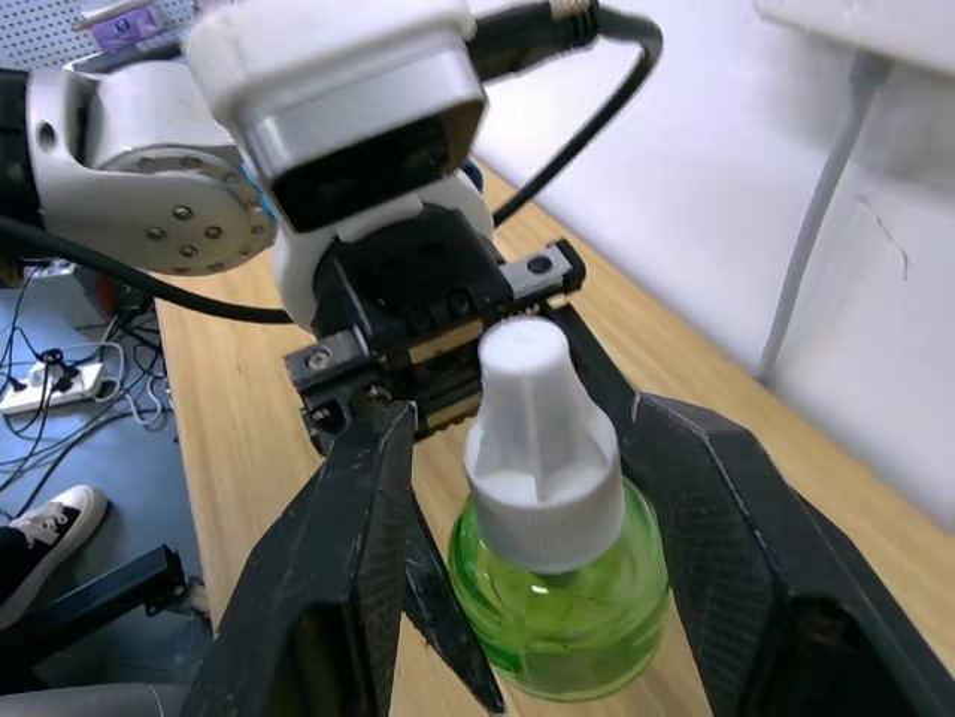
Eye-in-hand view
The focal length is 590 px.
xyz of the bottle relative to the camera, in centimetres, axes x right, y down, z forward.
(1.3, 3.3, 9.7)
